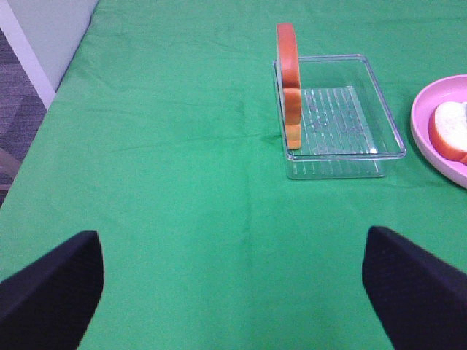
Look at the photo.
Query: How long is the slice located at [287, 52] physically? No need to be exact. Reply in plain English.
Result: I'd put the slice located at [287, 52] at 15 centimetres.
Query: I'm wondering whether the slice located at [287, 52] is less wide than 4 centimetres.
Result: yes
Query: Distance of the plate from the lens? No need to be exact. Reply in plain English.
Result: I'd say 51 centimetres.
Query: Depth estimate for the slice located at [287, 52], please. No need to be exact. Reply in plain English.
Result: The camera is 40 centimetres from the slice located at [287, 52].
